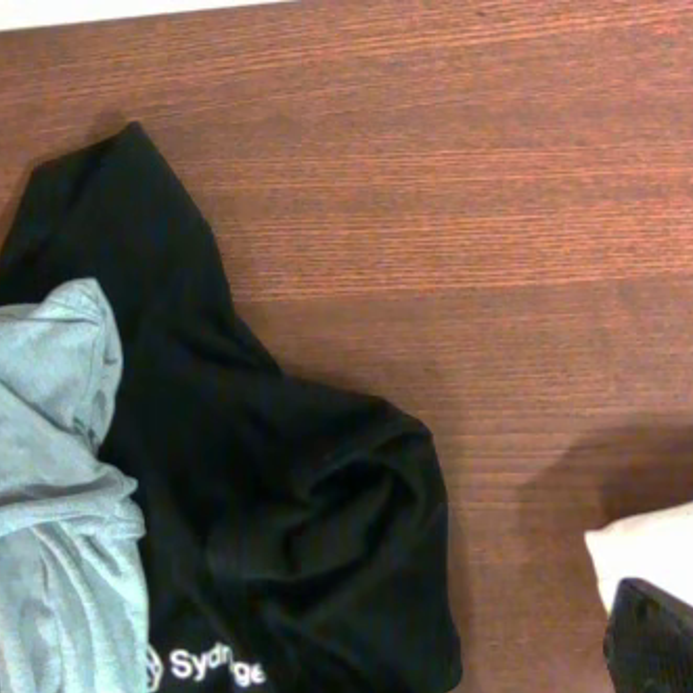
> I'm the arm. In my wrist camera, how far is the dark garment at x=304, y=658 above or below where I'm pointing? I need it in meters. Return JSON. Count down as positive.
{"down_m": 0.164}
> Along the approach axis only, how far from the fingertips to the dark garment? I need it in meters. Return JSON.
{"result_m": 0.137}
